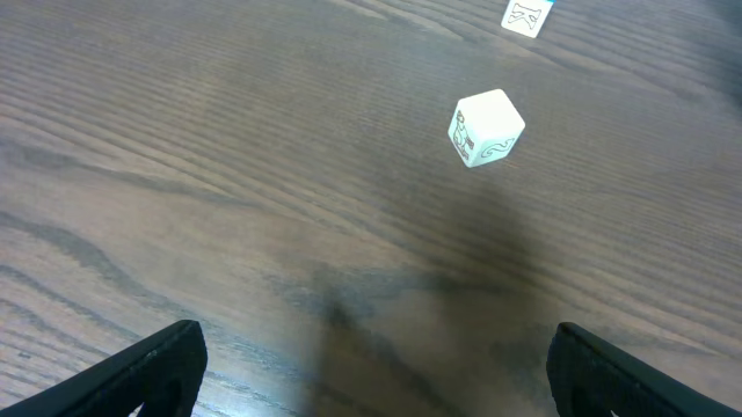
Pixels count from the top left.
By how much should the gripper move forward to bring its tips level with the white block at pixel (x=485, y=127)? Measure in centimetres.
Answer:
13.5 cm.
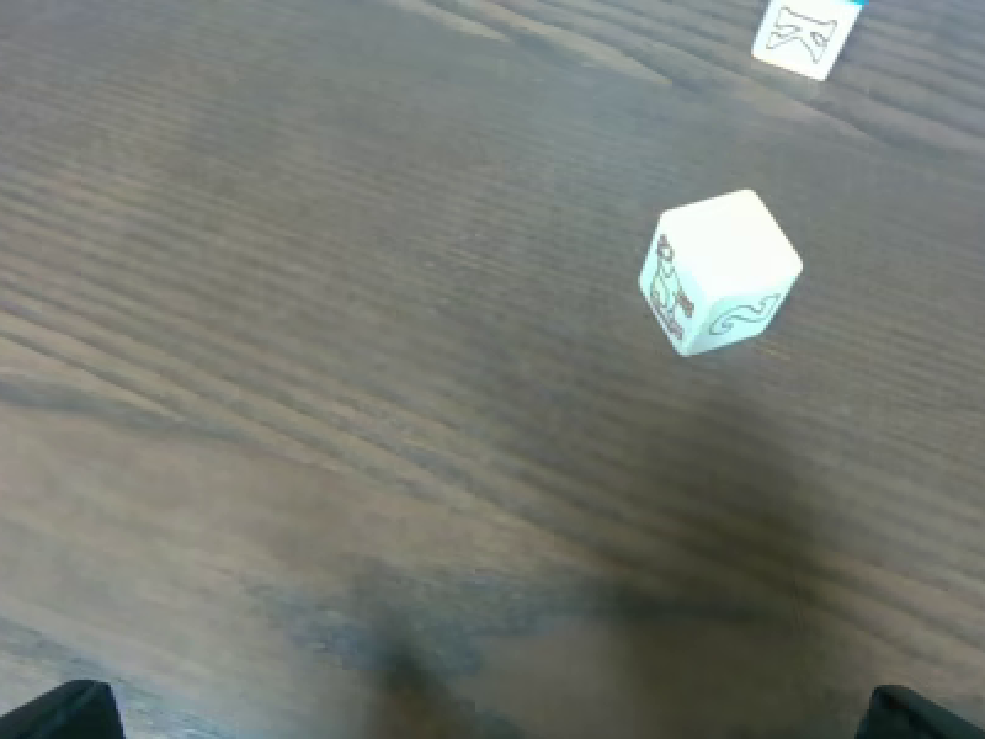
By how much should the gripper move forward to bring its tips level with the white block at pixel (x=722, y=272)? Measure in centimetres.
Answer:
13.5 cm.
